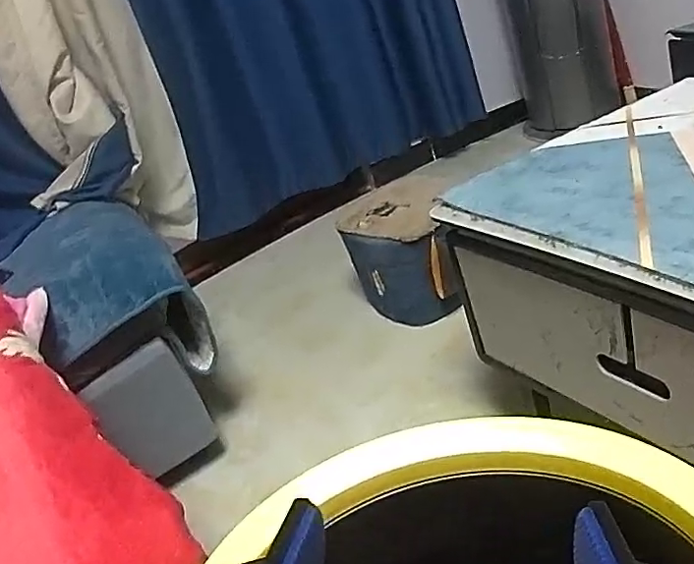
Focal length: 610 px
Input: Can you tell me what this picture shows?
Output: It shows a room with a pale floor, blue and cream curtains, a table with a blue top, red fabric at the left, and a yellow-rimmed round container in front of the gripper.
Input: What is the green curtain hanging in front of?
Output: The curtain is blue, not green; it hangs along the wall.
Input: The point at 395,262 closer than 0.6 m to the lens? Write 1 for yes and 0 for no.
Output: 0
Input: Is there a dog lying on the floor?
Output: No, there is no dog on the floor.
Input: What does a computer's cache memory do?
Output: It keeps frequently used data close to the processor so it can be reached faster.
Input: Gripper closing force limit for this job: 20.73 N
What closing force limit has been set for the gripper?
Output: The gripper's closing force limit is set to 20.73 N.
